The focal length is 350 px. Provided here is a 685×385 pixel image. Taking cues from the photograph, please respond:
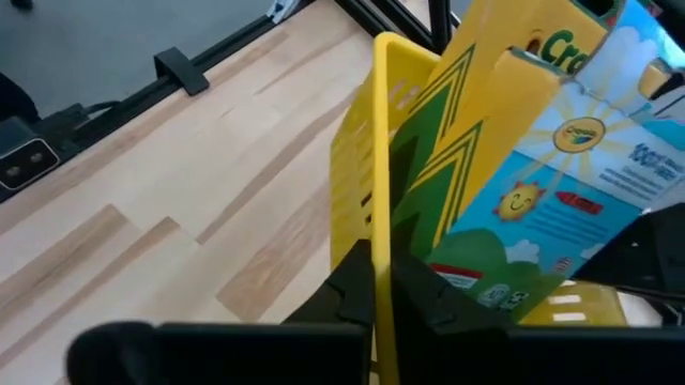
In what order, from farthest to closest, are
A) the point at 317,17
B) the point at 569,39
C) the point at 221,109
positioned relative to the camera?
the point at 317,17
the point at 221,109
the point at 569,39

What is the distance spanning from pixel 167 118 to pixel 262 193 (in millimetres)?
127

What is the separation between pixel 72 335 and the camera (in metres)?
0.28

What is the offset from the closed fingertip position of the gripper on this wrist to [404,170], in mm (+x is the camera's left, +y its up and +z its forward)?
(-14, 28, 31)

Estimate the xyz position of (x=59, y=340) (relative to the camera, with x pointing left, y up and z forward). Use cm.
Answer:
(22.8, -11.8, 27.7)

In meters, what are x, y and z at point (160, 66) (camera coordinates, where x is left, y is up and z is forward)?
(0.203, 0.142, 0.383)

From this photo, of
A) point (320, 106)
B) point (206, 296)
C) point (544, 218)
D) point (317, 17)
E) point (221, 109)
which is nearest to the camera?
point (544, 218)

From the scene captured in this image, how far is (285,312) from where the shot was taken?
13.69 inches

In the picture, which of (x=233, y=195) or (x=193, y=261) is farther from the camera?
(x=233, y=195)

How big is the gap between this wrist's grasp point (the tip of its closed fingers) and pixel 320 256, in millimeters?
278

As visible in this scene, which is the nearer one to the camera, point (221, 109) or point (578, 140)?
point (578, 140)

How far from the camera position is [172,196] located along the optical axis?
1.130 ft

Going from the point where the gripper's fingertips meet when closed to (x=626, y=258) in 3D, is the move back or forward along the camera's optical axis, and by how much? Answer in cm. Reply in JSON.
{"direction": "forward", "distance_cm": 2.6}

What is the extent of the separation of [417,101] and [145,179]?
29.8 cm

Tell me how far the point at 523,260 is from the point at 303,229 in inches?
11.14

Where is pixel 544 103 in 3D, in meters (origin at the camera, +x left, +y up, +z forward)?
(-0.052, 0.024, 0.089)

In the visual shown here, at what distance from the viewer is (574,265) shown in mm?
127

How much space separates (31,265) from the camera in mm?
286

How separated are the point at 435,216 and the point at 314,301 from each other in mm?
63

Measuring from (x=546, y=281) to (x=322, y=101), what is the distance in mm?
368

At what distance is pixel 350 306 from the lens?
0.06 meters

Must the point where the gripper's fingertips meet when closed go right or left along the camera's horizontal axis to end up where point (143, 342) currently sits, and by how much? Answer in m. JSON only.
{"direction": "left", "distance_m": 0.031}

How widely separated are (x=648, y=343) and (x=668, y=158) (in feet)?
0.33

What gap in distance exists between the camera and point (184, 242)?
1.099 ft

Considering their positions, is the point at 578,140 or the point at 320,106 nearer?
the point at 578,140

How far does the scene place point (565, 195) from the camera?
0.11 meters

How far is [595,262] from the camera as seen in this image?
0.14 meters
